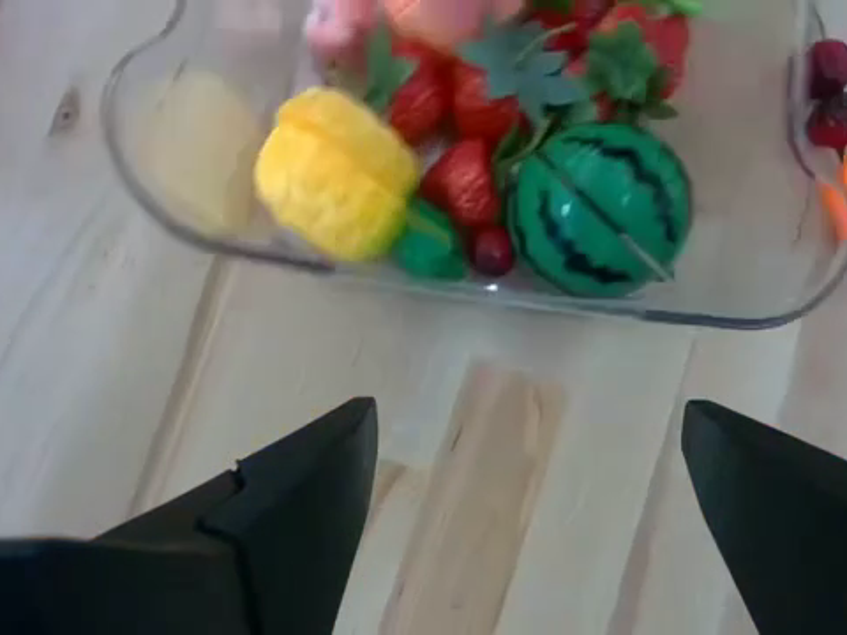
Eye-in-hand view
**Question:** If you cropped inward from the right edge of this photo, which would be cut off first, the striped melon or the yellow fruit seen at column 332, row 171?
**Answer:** the striped melon

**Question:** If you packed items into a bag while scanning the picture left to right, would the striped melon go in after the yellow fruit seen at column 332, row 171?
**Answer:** yes

